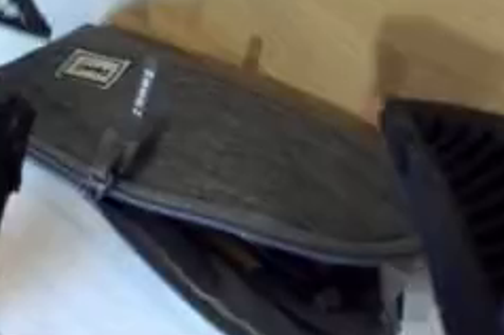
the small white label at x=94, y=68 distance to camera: 15.7 inches
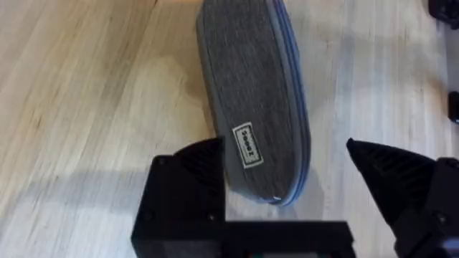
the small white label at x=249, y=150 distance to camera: 8.7 inches
